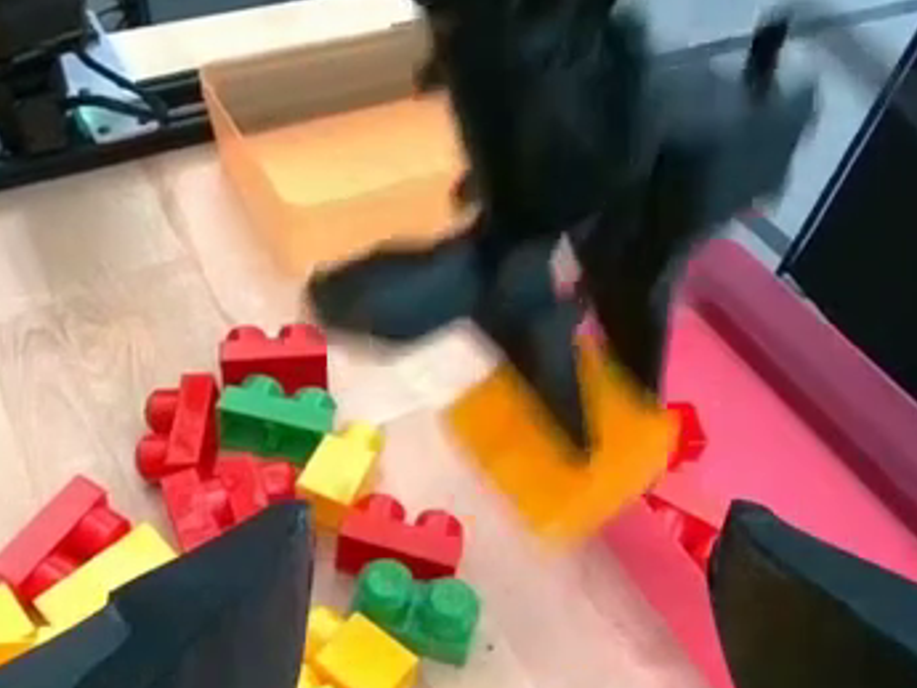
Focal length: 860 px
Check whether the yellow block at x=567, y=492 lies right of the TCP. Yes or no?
yes

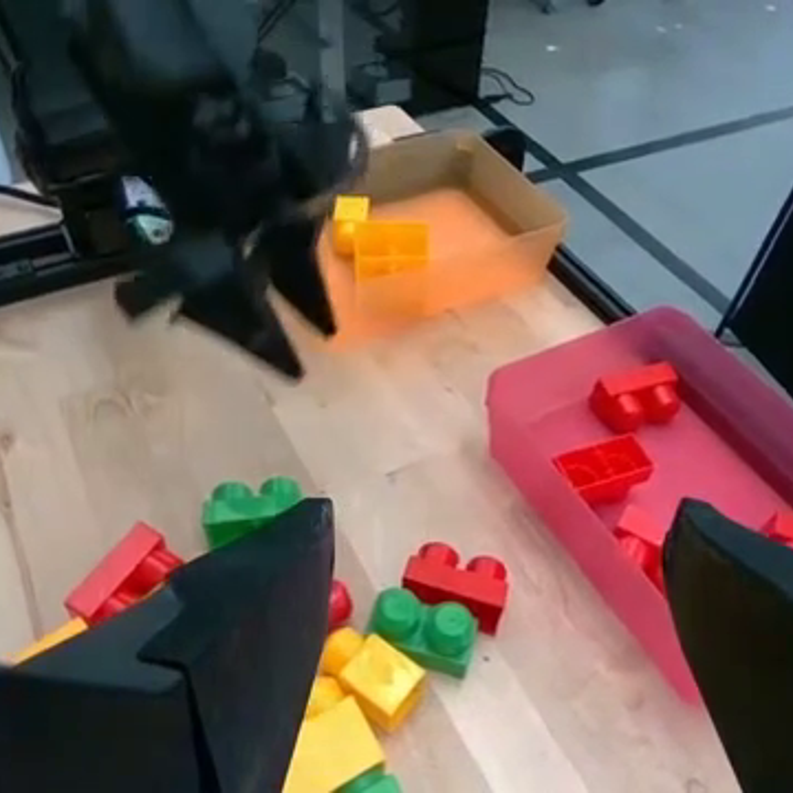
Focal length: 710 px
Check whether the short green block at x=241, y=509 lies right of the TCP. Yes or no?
no

